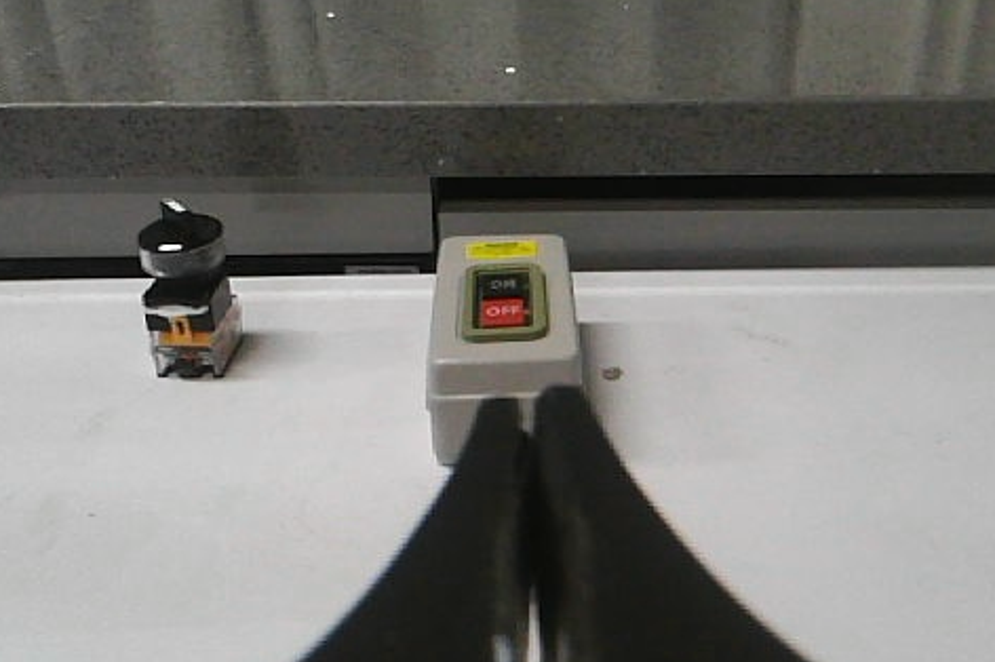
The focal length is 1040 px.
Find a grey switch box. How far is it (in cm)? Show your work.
Location: (502, 317)
Opposite edges: (429, 351), (578, 345)
Span in pixels = √((578 − 429)² + (351 − 345)²) = 149 px
Actual span ≈ 5.7 cm
Depth = focal length × actual span / span in pixels = 1040 × 5.7 / 149 = 39.8 cm
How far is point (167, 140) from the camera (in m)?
0.51
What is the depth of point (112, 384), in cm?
45.8
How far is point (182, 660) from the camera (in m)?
0.32
